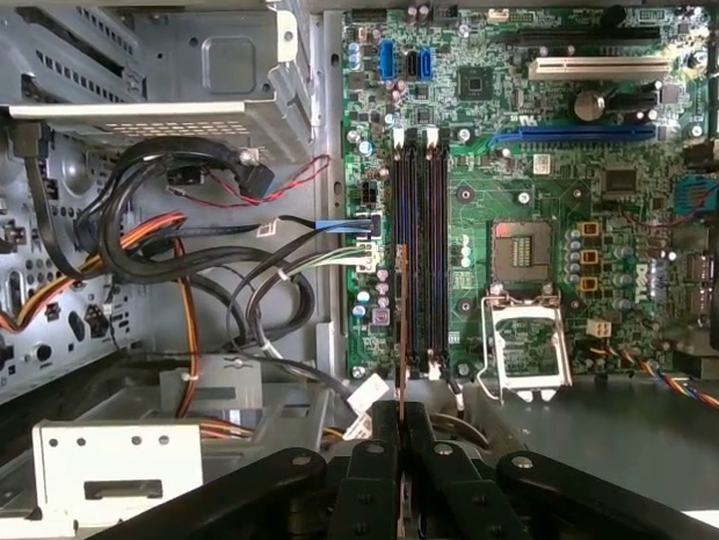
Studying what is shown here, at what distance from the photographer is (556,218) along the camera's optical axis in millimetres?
305

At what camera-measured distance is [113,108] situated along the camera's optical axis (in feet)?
0.559

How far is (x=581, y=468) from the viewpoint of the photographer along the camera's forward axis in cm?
20.7

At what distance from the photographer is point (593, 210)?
0.305 m

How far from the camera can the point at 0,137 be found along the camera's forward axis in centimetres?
19.0

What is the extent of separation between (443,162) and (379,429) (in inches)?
7.99

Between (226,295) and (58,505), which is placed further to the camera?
(226,295)

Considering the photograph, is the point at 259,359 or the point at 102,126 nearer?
the point at 102,126

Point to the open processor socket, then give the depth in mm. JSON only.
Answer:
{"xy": [527, 343], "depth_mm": 312}

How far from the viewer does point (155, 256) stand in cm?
31.5

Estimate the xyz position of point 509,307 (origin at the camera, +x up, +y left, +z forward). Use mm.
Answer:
(-25, -99, 302)

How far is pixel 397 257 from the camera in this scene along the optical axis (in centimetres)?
29.6

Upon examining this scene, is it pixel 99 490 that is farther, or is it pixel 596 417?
pixel 596 417

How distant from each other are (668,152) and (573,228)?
0.266 feet

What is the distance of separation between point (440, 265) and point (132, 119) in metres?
0.194

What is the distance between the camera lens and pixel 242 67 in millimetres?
310

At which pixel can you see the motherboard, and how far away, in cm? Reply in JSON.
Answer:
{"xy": [547, 132], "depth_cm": 29.1}

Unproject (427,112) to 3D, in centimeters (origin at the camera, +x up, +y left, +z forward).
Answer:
(10.2, -4.4, 29.8)

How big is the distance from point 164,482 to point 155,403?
0.117 m
